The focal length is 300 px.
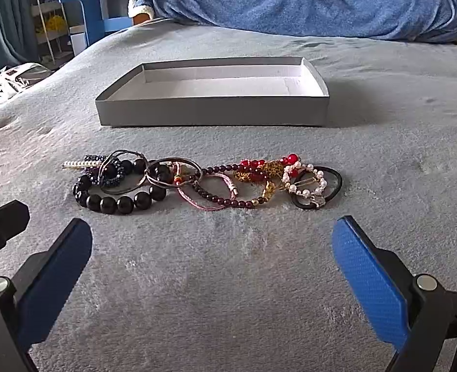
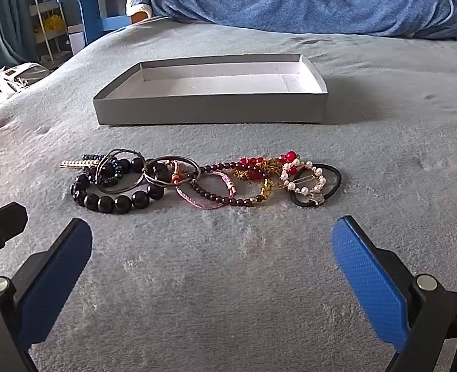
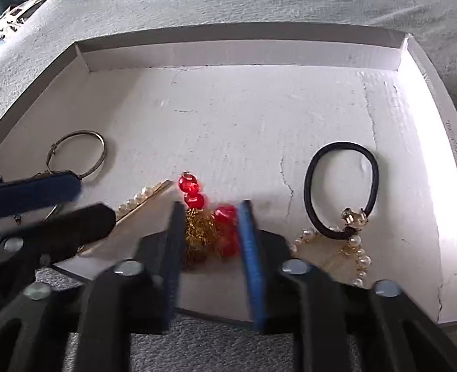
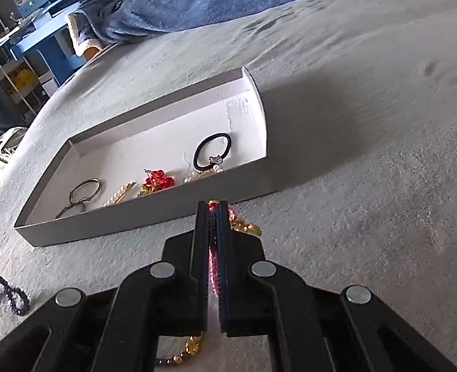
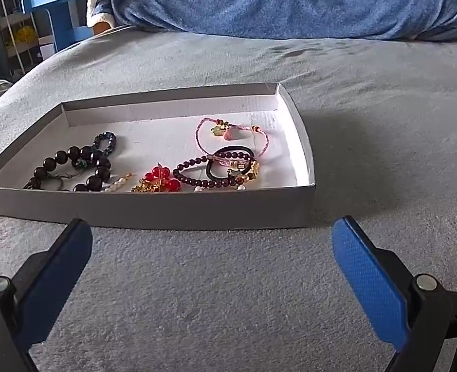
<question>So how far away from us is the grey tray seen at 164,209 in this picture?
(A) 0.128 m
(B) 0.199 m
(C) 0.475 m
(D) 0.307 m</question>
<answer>(B) 0.199 m</answer>
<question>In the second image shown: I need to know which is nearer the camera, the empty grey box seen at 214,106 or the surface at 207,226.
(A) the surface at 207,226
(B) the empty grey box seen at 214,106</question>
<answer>(A) the surface at 207,226</answer>
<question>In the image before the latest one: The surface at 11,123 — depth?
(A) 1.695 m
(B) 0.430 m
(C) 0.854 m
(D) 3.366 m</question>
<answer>(A) 1.695 m</answer>
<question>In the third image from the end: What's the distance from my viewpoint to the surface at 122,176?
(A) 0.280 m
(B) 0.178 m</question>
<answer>(B) 0.178 m</answer>
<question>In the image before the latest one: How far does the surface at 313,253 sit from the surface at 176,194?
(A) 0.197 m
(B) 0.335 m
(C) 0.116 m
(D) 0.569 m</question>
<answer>(C) 0.116 m</answer>
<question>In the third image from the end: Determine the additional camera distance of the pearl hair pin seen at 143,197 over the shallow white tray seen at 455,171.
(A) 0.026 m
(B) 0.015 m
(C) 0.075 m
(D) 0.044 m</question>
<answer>(D) 0.044 m</answer>
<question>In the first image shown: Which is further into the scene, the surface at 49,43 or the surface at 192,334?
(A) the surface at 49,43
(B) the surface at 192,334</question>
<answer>(A) the surface at 49,43</answer>
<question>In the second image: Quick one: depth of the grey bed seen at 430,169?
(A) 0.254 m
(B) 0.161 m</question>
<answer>(A) 0.254 m</answer>
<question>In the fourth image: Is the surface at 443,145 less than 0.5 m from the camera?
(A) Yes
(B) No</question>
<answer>(A) Yes</answer>
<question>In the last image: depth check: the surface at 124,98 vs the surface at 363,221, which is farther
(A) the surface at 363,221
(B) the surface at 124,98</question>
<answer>(B) the surface at 124,98</answer>
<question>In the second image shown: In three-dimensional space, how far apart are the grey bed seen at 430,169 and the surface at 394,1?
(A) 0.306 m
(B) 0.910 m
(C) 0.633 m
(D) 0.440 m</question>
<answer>(B) 0.910 m</answer>
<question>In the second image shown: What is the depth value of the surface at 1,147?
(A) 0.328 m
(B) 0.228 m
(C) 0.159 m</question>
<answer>(A) 0.328 m</answer>
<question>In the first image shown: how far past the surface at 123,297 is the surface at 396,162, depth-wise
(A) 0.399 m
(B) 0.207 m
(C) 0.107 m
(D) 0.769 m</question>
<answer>(C) 0.107 m</answer>
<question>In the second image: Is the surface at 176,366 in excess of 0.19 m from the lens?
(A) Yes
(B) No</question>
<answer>(B) No</answer>
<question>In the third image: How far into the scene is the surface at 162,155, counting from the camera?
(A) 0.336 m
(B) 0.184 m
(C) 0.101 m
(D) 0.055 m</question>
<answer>(B) 0.184 m</answer>
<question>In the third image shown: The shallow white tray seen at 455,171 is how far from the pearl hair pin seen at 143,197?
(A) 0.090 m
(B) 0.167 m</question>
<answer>(B) 0.167 m</answer>
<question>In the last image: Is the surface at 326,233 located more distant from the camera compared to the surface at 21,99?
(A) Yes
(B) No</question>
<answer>(B) No</answer>
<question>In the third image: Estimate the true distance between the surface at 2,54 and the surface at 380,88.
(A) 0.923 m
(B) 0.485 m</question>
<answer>(B) 0.485 m</answer>
